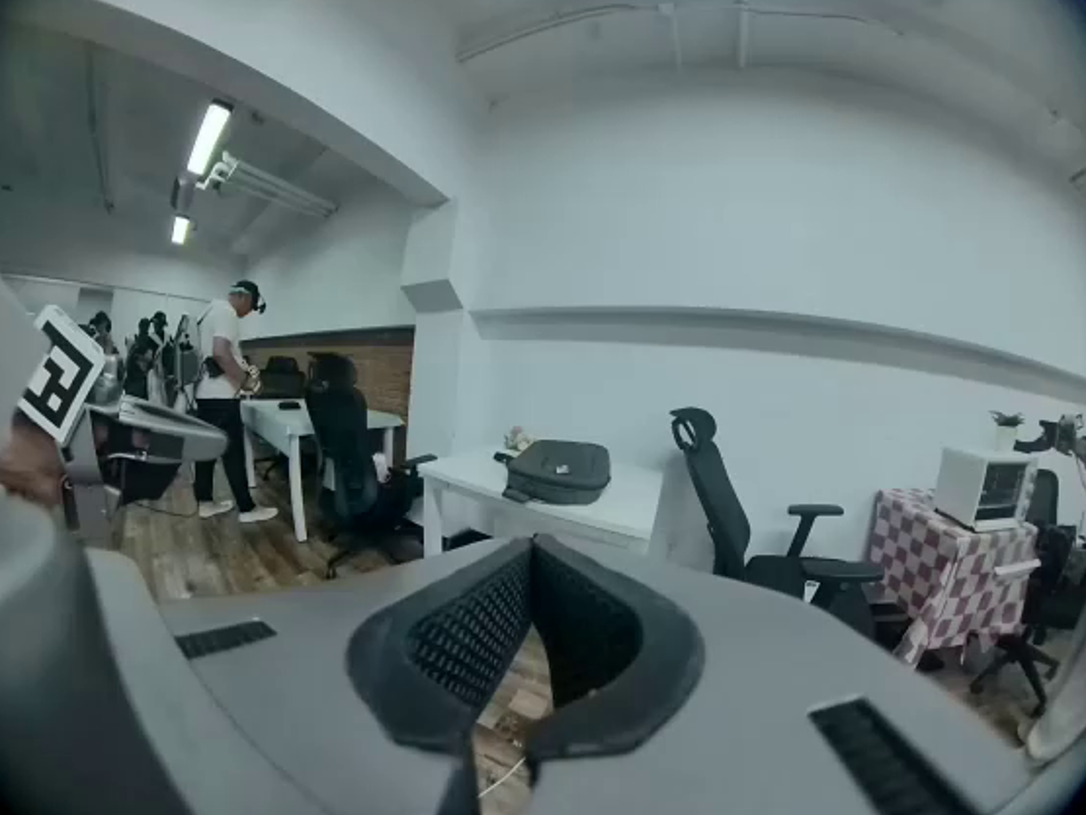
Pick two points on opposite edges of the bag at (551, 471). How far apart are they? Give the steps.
Real size: about 32.0 cm
Edge pixels: (508, 469), (609, 475)
Size in the image = sqrt((609 - 508)^2 + (475 - 469)^2) = 101 px
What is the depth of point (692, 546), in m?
1.276
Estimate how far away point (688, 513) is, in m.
1.295
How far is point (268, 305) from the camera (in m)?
3.162
